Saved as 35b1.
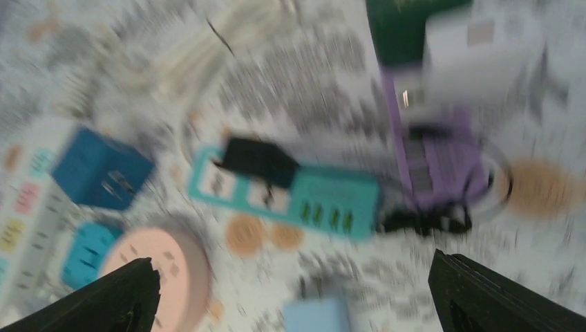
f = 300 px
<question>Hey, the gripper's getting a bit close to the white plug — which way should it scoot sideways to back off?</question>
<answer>left</answer>
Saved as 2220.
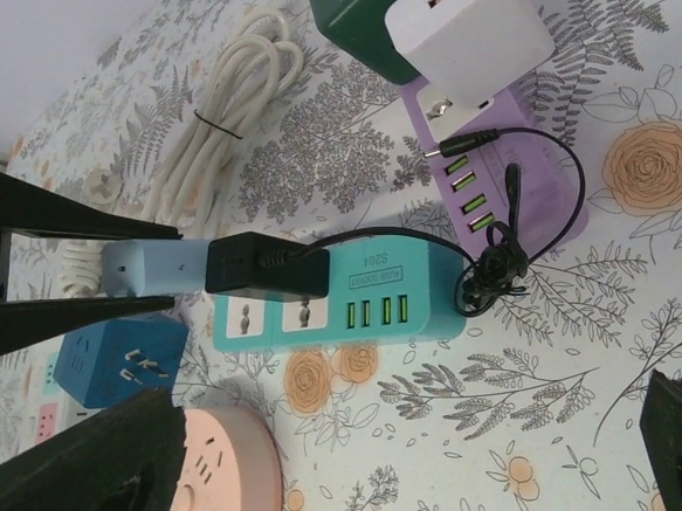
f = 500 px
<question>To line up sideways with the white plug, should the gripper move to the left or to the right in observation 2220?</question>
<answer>right</answer>
